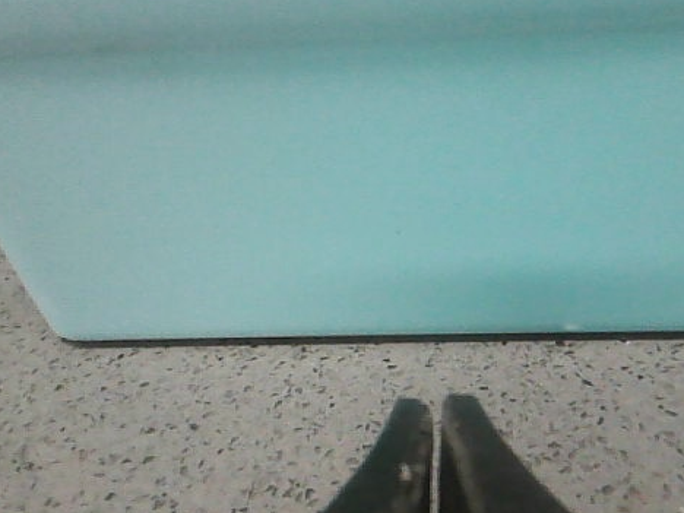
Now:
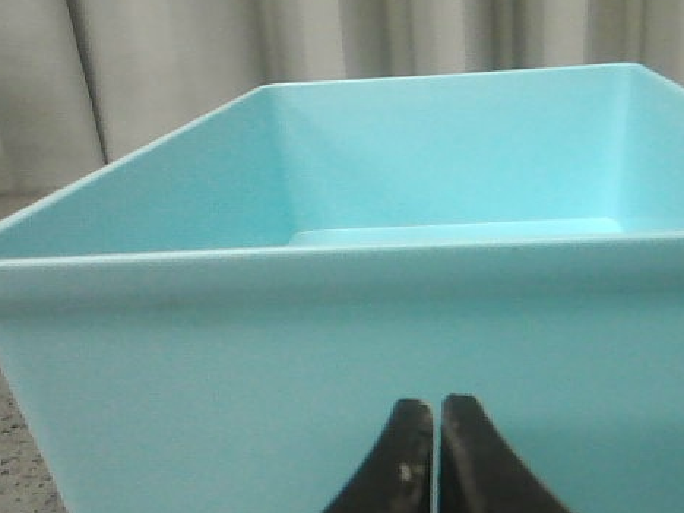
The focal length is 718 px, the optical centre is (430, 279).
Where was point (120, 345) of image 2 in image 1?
[62, 99]
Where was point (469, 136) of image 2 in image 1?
out of view
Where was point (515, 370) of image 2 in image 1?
[520, 131]
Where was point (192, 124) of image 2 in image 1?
out of view
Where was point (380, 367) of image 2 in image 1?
[366, 128]
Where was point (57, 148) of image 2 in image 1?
out of view
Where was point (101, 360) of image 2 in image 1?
[43, 117]
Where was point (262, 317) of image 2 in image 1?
[225, 64]
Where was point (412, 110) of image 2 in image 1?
out of view
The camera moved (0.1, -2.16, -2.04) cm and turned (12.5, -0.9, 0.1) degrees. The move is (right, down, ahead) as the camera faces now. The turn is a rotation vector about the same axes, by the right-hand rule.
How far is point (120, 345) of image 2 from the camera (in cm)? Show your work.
Same point in image 1: (62, 99)
Lens distortion: small
Without the rotation = (62, 99) rotated by (-12.5, 0.9, -0.1) degrees = (87, 261)
Disparity in y = 261 - 345 = -84 px
Pixels from centre = 261 - 279 = -18 px
Depth = (focal length * move down - pixels from centre * move ahead) / disparity = (718 * (-2.16) - (-18) * (-2.04)) / (-84) = (-1550.88 - 36.72) / (-84) = -1587.6 / (-84) = 18.9 cm
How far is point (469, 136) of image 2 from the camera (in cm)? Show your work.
Same point in image 1: out of view, so can't triangulate
Depth: about 46.8 cm
